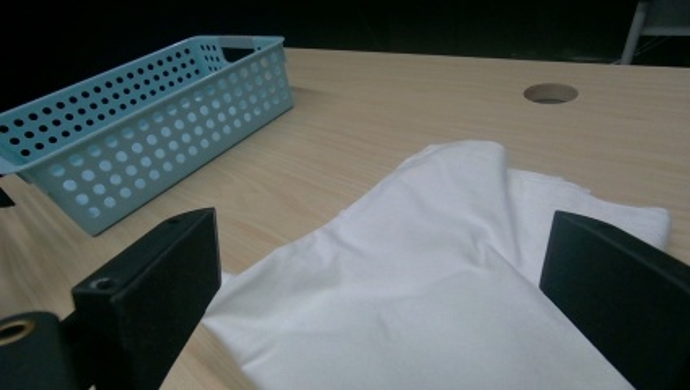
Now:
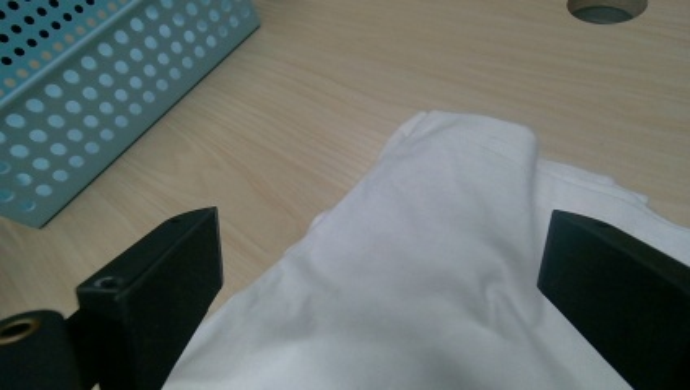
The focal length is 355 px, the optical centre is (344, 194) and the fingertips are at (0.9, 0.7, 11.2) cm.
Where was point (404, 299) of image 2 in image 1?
[414, 252]
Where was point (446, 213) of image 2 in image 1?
[443, 196]
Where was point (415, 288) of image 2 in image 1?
[422, 245]
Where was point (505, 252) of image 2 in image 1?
[489, 219]
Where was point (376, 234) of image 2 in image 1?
[390, 212]
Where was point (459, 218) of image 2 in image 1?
[453, 198]
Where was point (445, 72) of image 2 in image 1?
[437, 131]
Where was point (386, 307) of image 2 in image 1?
[399, 260]
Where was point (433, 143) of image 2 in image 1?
[432, 157]
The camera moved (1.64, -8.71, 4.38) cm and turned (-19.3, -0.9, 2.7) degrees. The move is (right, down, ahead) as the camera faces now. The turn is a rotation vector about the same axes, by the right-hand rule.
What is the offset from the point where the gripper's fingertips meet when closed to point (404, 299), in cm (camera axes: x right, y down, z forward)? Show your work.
In image 1: (414, 252)
Lens distortion: small
With the camera's turn undone = (414, 252) rotated by (19.3, 0.9, -2.7) degrees = (420, 128)
Shift in y = 128 - 299 = -171 px
Pixels from centre = 128 - 194 = -66 px
Depth = (focal length · move down - pixels from centre · move ahead) / shift = (355 · (-8.71) - (-66) · 4.38) / (-171) = (-3092.05 - (-289.08)) / (-171) = -2802.97 / (-171) = 16.4 cm
Right of the camera = (x - centre x) · depth / focal length = (404 - 344) · 16.4 / 355 = 2.8 cm
Down from the camera = (y - centre y) · depth / focal length = (299 - 194) · 16.4 / 355 = 4.9 cm
From the fingertips = (right, down, depth) - fingertips = (2.8, 4.9, 16.4) - (0.9, 0.7, 11.2) = (1.9, 4.2, 5.2) cm
If I closed now, would that point be between the fingertips? no
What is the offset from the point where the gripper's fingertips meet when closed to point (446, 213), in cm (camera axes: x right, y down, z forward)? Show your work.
In image 1: (443, 196)
Lens distortion: small
With the camera's turn undone = (443, 196) rotated by (19.3, 0.9, -2.7) degrees = (452, 66)
Shift in y = 66 - 213 = -147 px
Pixels from centre = 66 - 194 = -128 px
Depth = (focal length · move down - pixels from centre · move ahead) / shift = (355 · (-8.71) - (-128) · 4.38) / (-147) = (-3092.05 - (-560.64)) / (-147) = -2531.41 / (-147) = 17.2 cm
Right of the camera = (x - centre x) · depth / focal length = (446 - 344) · 17.2 / 355 = 4.9 cm
Down from the camera = (y - centre y) · depth / focal length = (213 - 194) · 17.2 / 355 = 0.9 cm
From the fingertips = (right, down, depth) - fingertips = (4.9, 0.9, 17.2) - (0.9, 0.7, 11.2) = (4.0, 0.2, 6.0) cm
If I closed now, would that point be between the fingertips? no
